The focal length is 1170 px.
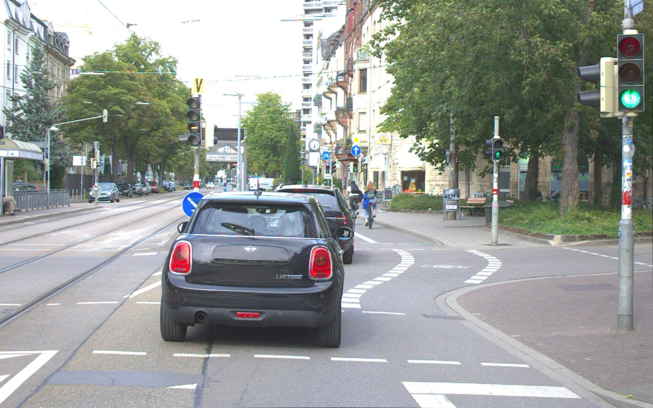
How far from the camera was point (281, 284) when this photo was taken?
10215 mm

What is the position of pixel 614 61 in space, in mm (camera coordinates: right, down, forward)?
(8109, -3852, 32577)

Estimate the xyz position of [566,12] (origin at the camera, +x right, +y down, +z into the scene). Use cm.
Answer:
(650, -499, 3122)

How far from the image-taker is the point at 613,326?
13063mm

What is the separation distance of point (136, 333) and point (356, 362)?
2.51 metres

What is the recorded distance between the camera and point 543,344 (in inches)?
469

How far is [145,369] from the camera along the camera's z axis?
9366 mm

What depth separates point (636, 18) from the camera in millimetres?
33024

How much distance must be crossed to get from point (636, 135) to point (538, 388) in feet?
106

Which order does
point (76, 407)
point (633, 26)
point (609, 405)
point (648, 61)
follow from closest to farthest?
point (76, 407) → point (609, 405) → point (633, 26) → point (648, 61)

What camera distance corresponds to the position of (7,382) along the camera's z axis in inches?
338

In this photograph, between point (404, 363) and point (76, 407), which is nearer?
point (76, 407)

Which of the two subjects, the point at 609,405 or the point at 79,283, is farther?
the point at 79,283

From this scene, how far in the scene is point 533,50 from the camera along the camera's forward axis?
103 feet

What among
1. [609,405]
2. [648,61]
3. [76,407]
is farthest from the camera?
[648,61]

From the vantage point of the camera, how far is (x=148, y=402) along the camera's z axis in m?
8.14

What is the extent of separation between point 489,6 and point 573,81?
124 inches

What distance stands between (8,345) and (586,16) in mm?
24301

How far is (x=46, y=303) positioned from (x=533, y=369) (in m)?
6.67

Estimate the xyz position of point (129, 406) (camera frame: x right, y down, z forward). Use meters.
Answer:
(-1.31, 1.38, 7.85)

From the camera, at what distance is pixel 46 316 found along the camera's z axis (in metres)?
12.9

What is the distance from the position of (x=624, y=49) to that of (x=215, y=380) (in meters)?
26.7

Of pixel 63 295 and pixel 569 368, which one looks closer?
pixel 569 368
